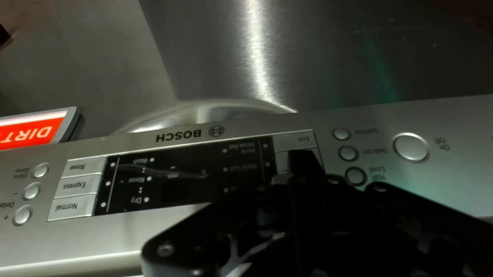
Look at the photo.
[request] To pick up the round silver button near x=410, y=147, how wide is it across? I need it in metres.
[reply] 0.023 m
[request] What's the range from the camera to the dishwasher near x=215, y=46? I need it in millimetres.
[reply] 334 mm
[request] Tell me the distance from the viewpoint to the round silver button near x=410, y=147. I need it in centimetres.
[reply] 18.6 cm
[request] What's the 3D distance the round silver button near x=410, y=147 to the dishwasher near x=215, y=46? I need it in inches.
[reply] 9.3 in
